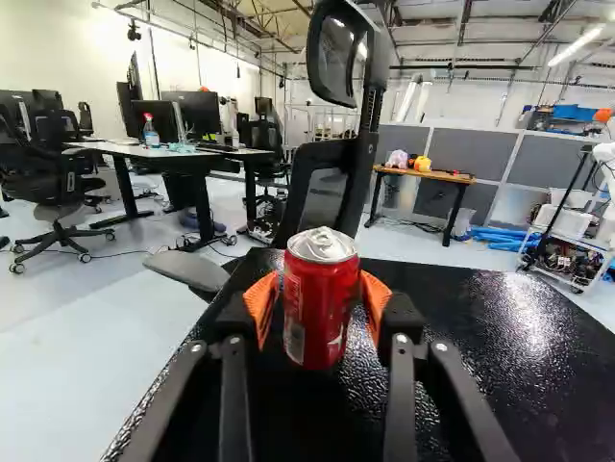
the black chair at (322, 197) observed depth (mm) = 479
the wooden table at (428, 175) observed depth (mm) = 2271
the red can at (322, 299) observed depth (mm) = 157
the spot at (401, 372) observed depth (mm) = 107
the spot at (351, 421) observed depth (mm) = 164
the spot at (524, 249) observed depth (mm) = 2163
